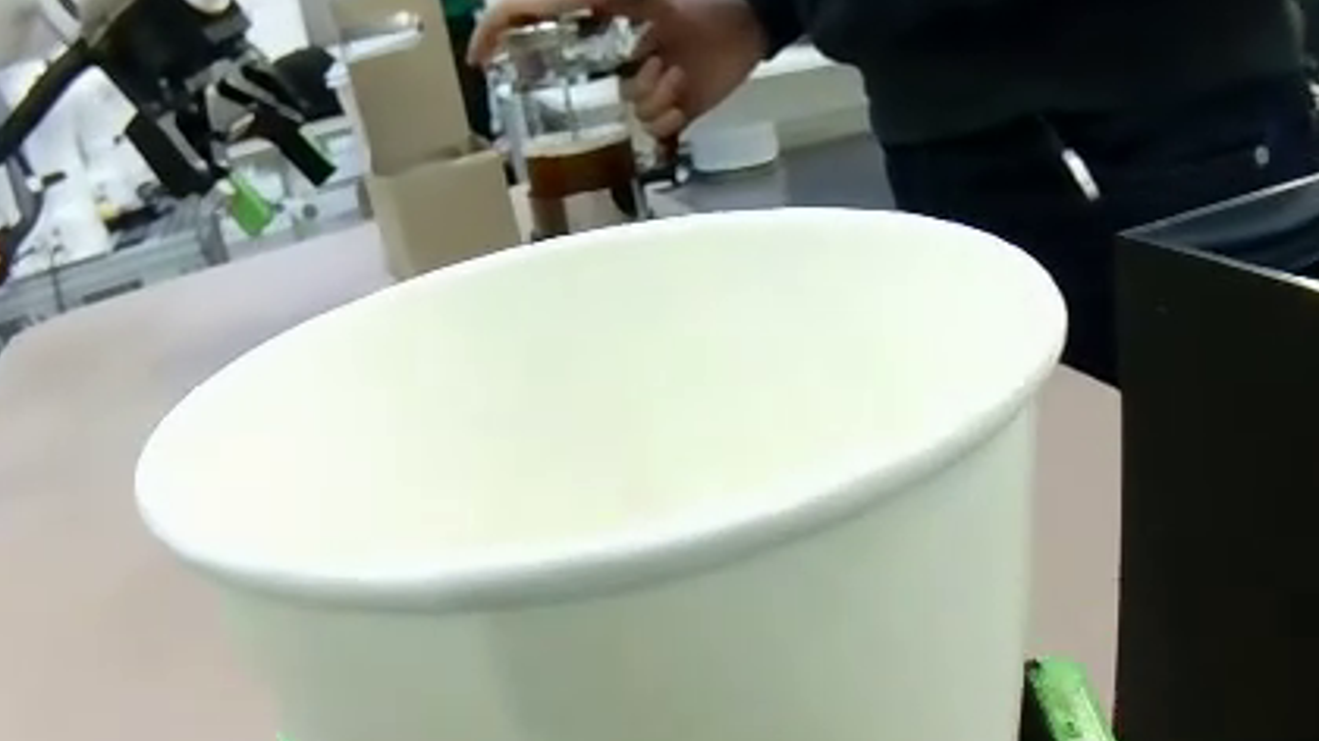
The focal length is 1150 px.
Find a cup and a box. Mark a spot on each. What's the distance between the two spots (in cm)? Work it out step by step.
Cup: at (645, 692), depth: about 7.1 cm
Box: at (444, 211), depth: about 77.5 cm
Difference across the image: about 19.9 cm
Depth difference = 77.5 - 7.1 = 70.4 cm
Total distance = sqrt(difference across the image^2 + depth difference^2) = sqrt(19.9^2 + 70.4^2) = 73.2 cm
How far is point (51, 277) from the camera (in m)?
2.179
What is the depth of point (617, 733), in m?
0.073
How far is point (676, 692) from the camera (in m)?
0.071
